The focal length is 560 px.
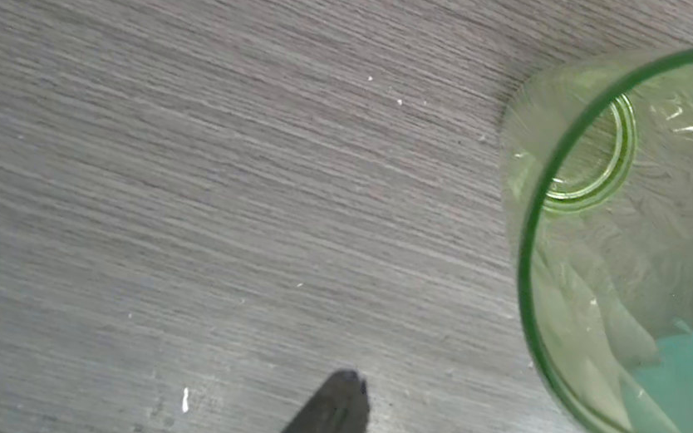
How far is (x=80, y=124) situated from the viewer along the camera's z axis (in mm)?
259

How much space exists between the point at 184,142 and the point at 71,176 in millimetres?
42

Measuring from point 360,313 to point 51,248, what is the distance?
121 mm

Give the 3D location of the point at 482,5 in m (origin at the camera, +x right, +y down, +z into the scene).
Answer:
(0.055, -0.082, 0.223)

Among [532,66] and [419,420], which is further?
[419,420]

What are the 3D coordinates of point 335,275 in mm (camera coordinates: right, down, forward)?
(-2, 22, 262)

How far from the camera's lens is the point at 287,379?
0.28 meters

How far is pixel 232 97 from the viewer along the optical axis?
0.25 meters

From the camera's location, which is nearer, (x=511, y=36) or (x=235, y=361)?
(x=511, y=36)

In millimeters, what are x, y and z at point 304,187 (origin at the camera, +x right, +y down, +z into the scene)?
(-15, -13, 254)

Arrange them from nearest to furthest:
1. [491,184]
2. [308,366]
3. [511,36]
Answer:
[511,36] → [491,184] → [308,366]

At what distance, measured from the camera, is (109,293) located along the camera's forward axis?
276 millimetres

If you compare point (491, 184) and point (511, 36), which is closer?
point (511, 36)

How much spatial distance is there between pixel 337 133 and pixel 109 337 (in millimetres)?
117

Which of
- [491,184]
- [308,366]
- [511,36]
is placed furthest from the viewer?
[308,366]

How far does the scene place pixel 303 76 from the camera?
0.24 metres

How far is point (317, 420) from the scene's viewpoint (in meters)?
0.09

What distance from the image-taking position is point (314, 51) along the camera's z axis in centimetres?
23.8

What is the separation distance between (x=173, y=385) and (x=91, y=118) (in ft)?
0.35

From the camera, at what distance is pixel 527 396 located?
0.27 meters

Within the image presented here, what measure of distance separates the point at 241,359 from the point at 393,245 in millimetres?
76

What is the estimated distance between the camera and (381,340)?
26.7cm

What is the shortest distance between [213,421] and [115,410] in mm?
38
